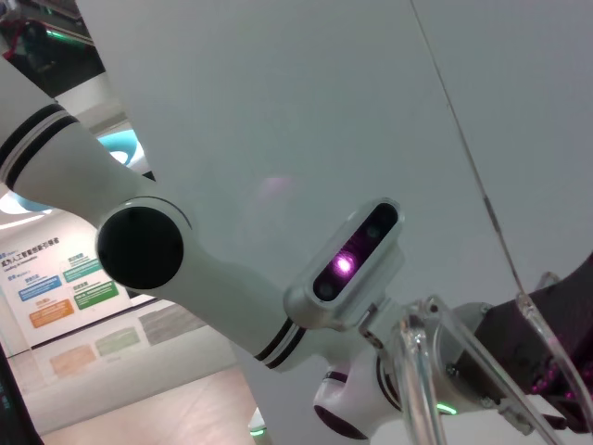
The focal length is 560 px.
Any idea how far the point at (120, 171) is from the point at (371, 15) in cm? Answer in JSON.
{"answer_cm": 36.5}
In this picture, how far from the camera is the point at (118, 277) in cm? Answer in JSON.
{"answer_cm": 40.3}
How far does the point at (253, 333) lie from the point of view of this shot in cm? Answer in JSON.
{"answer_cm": 45.7}
